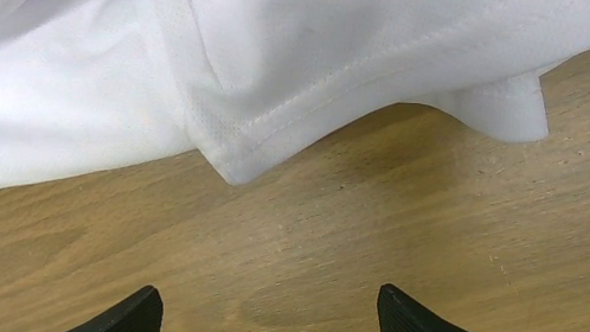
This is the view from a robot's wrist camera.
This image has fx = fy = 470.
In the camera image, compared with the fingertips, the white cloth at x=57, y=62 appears higher.
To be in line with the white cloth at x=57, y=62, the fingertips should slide 8 cm left.
